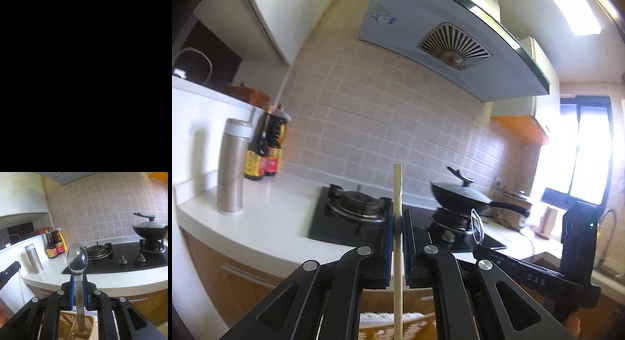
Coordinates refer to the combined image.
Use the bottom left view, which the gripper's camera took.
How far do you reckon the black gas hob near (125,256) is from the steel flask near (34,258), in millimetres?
approx. 544 millimetres
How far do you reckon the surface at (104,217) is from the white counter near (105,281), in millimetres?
approx. 614 millimetres
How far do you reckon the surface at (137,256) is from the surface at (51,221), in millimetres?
approx. 910 millimetres
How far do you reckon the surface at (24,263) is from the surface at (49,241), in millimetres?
approx. 303 millimetres
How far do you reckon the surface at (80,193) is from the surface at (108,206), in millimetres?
approx. 311 millimetres
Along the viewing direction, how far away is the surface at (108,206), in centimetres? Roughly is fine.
approx. 64 centimetres
